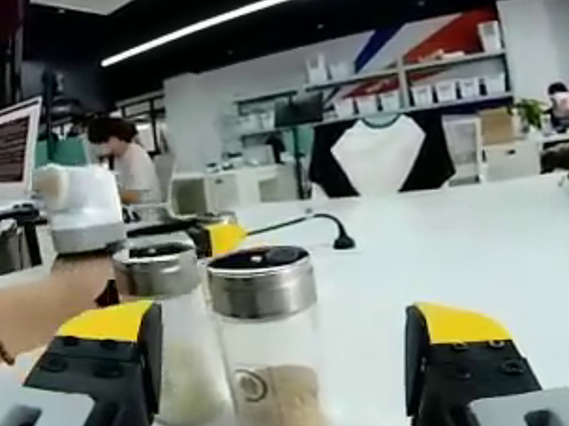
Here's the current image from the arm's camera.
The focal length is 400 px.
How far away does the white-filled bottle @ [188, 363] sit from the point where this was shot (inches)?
9 inches
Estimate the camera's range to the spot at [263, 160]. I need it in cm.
559 centimetres
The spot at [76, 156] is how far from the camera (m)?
1.87 metres
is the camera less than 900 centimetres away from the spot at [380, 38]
yes
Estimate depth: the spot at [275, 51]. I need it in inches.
214 inches
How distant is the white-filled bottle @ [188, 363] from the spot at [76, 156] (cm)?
197 centimetres
